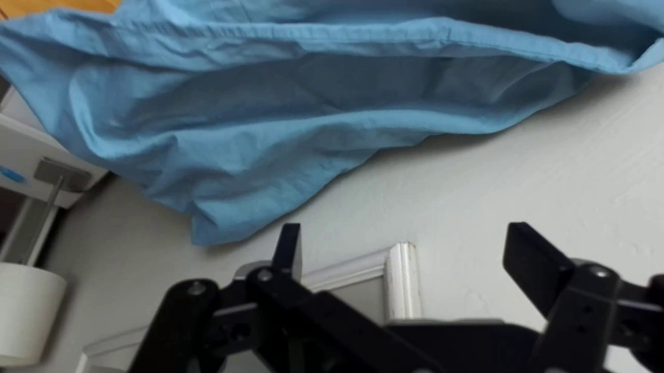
Question: is the crumpled blue cloth at (259, 129) nearer to camera compared to the spot at (472, 283)
Return JSON.
Answer: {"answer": false}

Question: is the spot at (465, 97) nearer to camera compared to the spot at (155, 187)
Return JSON.
Answer: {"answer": true}

Question: is the spot at (557, 331) nearer to camera compared to the spot at (398, 233)
Return JSON.
Answer: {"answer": true}

Question: is the spot at (622, 187) nearer to camera compared to the spot at (38, 297)
Return JSON.
Answer: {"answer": true}

Question: Please compute the straight-line distance between the spot at (398, 233) and the spot at (472, 283). Give it in mm. Return JSON.
Answer: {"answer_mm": 97}

Question: Between the crumpled blue cloth at (259, 129) and the spot at (38, 297), what's the distance, in mm? Return JSON.
Answer: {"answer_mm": 1037}

Question: What is the distance between the spot at (622, 187) and the spot at (155, 187), measured point to point, in mm? Return JSON.
Answer: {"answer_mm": 457}

